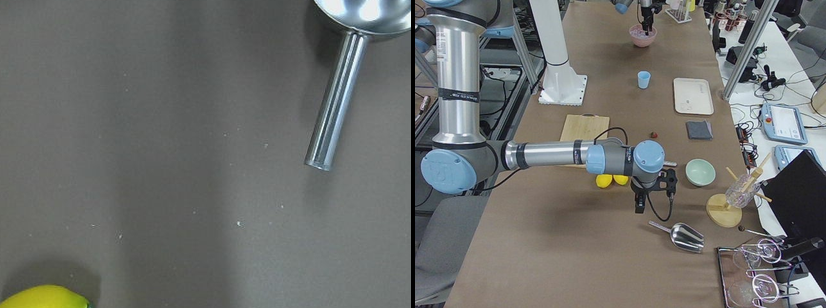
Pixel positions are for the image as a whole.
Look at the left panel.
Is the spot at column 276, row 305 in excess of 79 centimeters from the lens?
No

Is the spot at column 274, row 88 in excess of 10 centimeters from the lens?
Yes

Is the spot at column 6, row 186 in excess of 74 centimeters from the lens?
No

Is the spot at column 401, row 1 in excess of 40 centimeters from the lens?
No

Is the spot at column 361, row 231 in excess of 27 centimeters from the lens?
Yes

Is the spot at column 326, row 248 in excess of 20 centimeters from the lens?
Yes

